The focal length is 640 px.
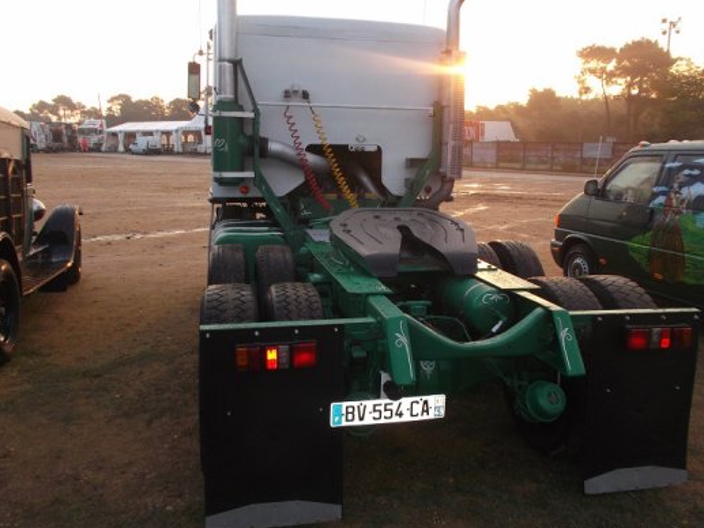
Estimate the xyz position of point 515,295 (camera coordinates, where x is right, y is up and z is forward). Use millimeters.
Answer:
(961, -188, 3735)

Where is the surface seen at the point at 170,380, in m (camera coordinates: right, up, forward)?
(-1.40, -0.90, 5.01)

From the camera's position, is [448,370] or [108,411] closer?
[448,370]

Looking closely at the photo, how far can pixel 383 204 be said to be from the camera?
21.3 feet

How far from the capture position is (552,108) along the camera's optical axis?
6599 cm

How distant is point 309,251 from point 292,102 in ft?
5.47

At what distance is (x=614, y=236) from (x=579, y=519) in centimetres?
462

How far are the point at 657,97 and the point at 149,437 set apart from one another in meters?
51.0

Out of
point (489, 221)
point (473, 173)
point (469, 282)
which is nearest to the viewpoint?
point (469, 282)

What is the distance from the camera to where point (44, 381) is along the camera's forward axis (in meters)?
5.00

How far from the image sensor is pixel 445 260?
13.8ft

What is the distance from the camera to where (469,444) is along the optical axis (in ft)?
13.0

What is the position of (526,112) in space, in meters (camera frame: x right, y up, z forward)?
(18.84, 16.41, 68.30)

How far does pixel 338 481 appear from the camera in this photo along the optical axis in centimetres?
307

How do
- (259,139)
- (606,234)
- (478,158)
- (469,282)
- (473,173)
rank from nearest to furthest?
1. (469,282)
2. (259,139)
3. (606,234)
4. (473,173)
5. (478,158)

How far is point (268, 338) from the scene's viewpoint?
292 cm

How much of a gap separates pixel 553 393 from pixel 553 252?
5226 mm

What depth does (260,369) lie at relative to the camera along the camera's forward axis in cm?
292

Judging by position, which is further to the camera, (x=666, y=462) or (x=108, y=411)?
(x=108, y=411)

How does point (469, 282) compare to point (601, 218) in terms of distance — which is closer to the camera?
point (469, 282)

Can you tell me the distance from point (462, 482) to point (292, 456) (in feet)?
3.55

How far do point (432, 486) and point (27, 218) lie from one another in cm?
570

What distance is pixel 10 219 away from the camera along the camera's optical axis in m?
6.38
